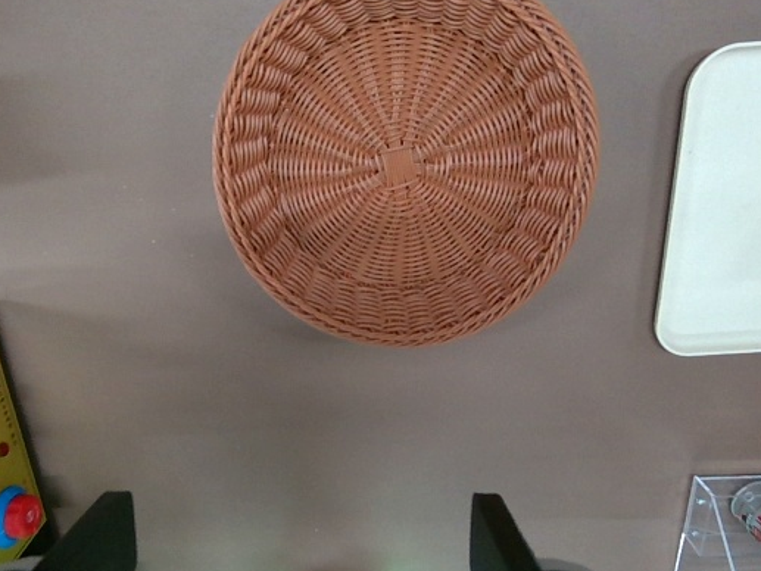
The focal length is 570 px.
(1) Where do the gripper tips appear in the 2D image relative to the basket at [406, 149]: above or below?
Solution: In the 2D image, the gripper tips are below the basket at [406, 149].
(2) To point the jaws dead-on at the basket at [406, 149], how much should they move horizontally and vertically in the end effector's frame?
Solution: Go 0.061 m to the right and 0.138 m up.
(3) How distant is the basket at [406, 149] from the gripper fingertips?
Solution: 0.365 m, roughly.
